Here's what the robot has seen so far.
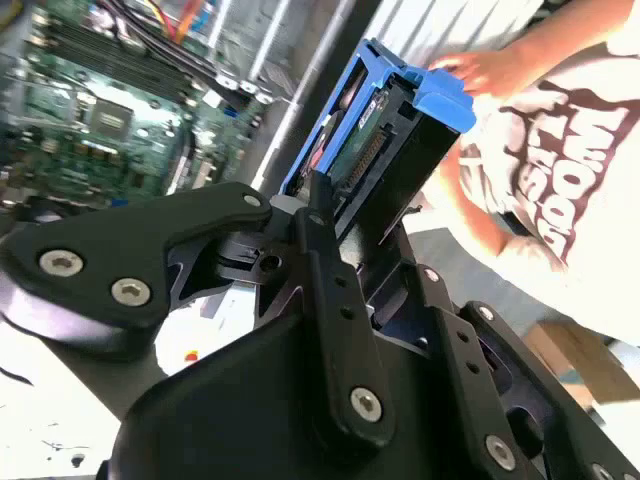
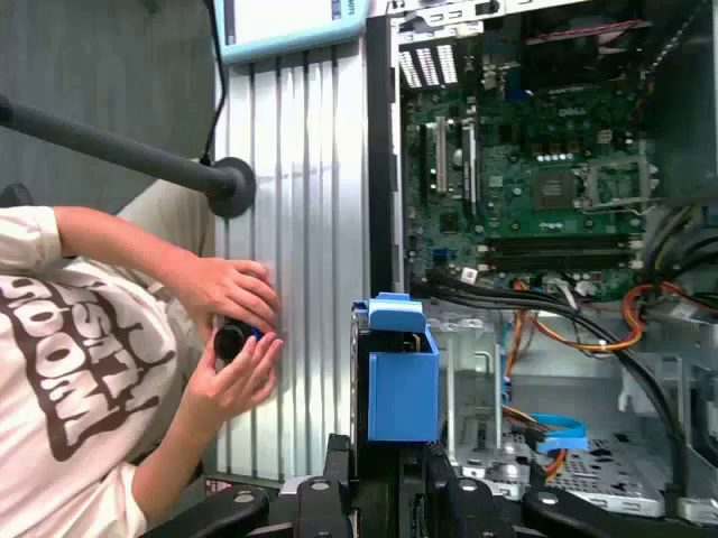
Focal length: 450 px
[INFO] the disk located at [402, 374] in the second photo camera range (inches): 4.8
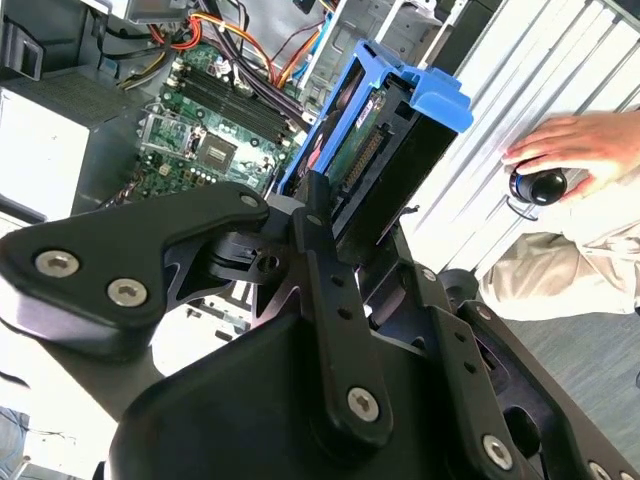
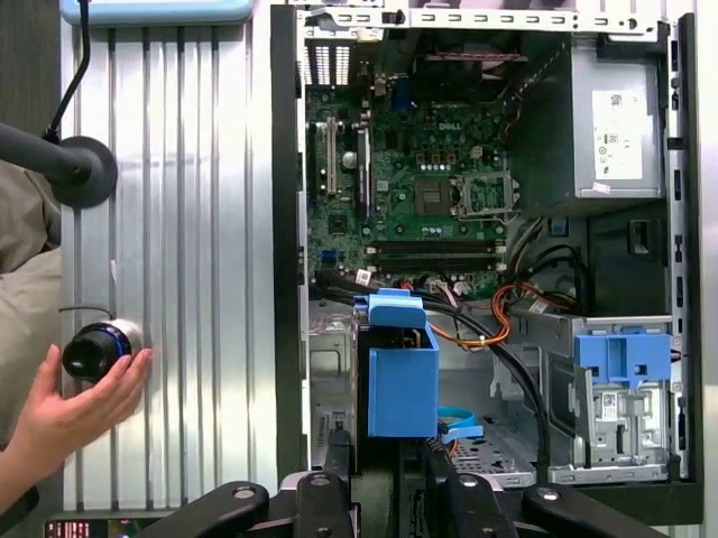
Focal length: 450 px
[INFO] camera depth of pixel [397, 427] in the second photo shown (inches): 4.8
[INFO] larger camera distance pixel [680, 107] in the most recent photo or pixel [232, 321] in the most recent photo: pixel [232, 321] in the most recent photo
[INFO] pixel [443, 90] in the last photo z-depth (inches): 17.6
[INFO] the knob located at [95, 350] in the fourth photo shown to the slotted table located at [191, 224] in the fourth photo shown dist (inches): 6.7
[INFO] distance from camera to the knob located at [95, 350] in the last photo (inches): 18.4
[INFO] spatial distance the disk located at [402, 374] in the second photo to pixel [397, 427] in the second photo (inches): 0.6
